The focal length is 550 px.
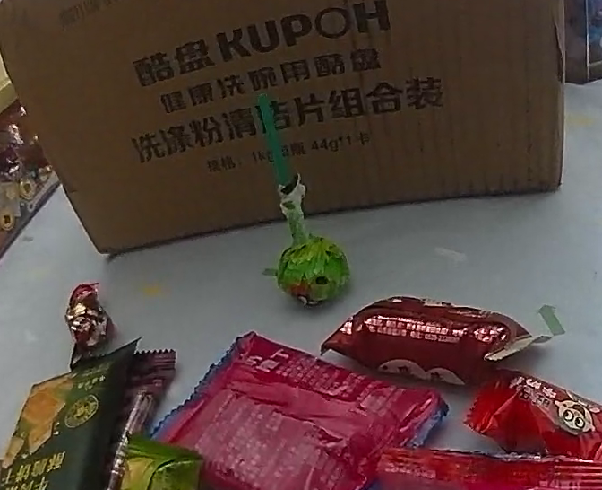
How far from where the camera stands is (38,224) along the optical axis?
0.37m

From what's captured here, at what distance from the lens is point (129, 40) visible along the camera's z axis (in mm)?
210

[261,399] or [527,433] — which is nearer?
[527,433]

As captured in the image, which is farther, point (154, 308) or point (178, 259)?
point (178, 259)

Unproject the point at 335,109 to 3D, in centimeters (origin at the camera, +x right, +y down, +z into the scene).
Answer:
(1.1, -5.5, 21.7)

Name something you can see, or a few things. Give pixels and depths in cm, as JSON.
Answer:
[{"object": "cardboard box", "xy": [307, 48], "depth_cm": 20.3}]

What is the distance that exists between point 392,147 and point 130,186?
0.12 meters

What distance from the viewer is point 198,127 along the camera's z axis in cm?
23.2

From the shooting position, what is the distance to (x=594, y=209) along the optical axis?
0.21m

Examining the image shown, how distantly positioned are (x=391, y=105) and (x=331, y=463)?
0.456 ft

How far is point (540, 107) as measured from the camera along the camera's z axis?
7.80 inches

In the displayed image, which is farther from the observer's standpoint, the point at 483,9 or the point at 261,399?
the point at 483,9

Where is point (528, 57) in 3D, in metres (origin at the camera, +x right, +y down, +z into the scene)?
(0.078, -0.074, 0.187)

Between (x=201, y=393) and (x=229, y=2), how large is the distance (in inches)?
5.51

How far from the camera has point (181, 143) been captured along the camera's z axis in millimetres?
238

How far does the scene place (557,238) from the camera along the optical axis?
7.75 inches

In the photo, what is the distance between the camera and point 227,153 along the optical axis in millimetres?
238

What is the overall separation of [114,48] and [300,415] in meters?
0.17
